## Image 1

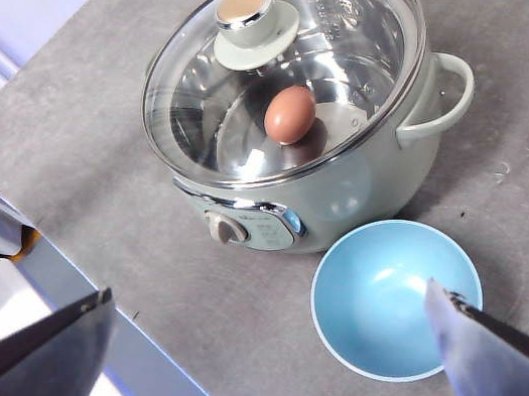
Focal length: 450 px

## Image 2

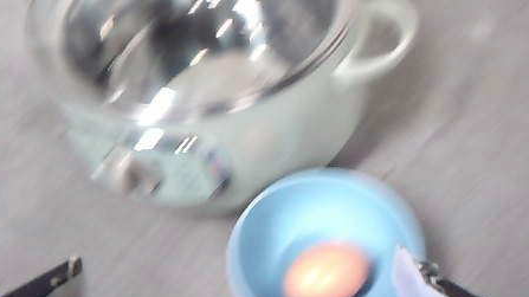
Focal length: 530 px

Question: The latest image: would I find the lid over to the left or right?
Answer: left

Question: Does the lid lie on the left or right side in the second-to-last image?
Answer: right

